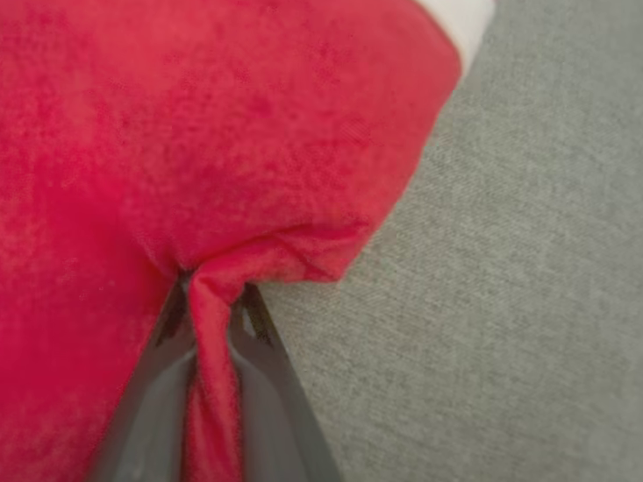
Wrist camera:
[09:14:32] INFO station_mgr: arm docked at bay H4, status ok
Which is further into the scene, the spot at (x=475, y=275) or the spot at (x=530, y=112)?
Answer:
The spot at (x=530, y=112) is deeper.
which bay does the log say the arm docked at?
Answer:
bay H4
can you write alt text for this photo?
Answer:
A gripper pinches a fold of bright red fabric over a grey woven surface.
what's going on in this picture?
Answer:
a close-up shows a two-fingered gripper holding a bunched-up bit of soft red cloth with a white edge showing at the top, against a grey background.
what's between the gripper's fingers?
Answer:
a fold of red fabric
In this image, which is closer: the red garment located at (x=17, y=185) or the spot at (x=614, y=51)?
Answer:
Going with the red garment located at (x=17, y=185).
